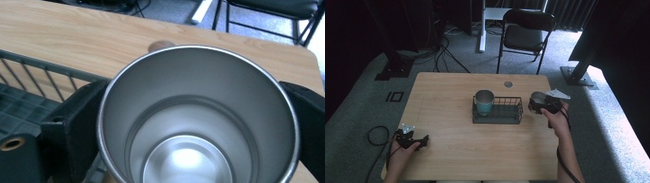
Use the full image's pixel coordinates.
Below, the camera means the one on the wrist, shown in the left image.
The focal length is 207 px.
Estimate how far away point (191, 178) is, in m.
0.108
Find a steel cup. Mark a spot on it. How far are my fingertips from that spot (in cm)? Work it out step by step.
Where the fingertips would meet: pixel (186, 94), depth ≈ 11.2 cm
Steel cup: pixel (197, 125), depth ≈ 11.9 cm
Forward = object depth − fingertip depth = 11.9 − 11.2 = 0.7 cm
Right of the fingertips ≈ 0.7 cm
Down from the fingertips ≈ 1.9 cm
Distance = √(forward² + right² + down²) = √(0.7² + 0.7² + 1.9²) = 2.1 cm
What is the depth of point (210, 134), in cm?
11.8
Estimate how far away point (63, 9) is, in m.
0.458
